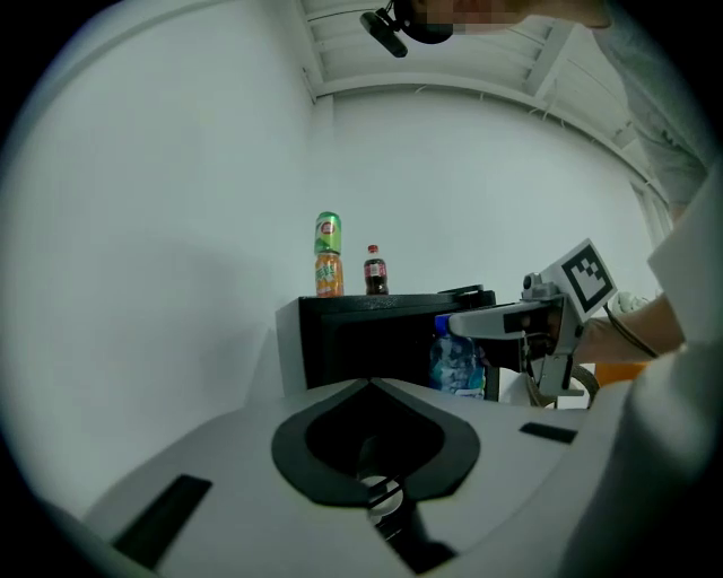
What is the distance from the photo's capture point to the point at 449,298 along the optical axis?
0.323m

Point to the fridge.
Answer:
(362, 339)

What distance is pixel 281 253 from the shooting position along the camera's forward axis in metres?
0.592

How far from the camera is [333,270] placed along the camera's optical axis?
0.371 metres

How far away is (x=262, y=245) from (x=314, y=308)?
0.445 meters

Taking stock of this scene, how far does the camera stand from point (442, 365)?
0.611ft

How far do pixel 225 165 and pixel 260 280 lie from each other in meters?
0.341

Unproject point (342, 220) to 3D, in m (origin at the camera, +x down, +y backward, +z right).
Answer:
(-0.360, -0.836, -0.113)

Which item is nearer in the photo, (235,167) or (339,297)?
(339,297)

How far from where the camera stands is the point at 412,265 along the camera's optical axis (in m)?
0.793

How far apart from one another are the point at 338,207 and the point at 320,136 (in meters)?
0.592

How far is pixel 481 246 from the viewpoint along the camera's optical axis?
2.515 ft

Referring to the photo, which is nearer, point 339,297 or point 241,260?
point 339,297

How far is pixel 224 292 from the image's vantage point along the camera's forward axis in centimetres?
33.4

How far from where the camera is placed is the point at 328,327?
0.594 feet

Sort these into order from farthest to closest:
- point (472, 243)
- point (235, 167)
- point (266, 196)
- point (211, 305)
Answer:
point (472, 243) → point (266, 196) → point (235, 167) → point (211, 305)

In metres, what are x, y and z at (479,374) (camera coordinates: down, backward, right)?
(0.108, -0.183, 0.147)

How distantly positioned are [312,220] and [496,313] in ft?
2.798

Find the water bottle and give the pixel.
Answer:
(454, 364)
